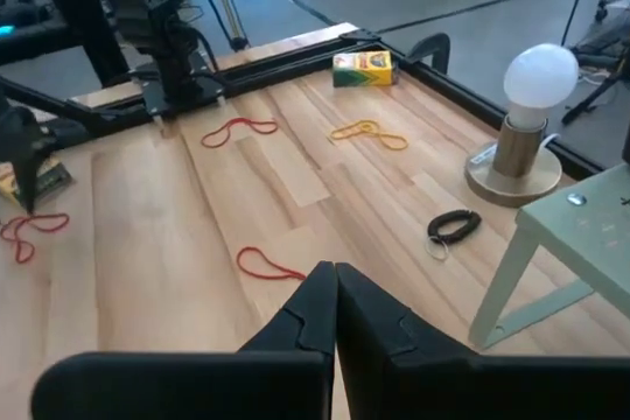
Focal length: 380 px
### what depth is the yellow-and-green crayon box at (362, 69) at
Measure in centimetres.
Looks like 61.4 cm.

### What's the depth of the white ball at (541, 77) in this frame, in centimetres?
33.2 cm or so.

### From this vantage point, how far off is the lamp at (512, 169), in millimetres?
About 406 mm.

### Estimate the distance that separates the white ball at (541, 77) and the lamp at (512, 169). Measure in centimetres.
It comes to 10.6 cm.

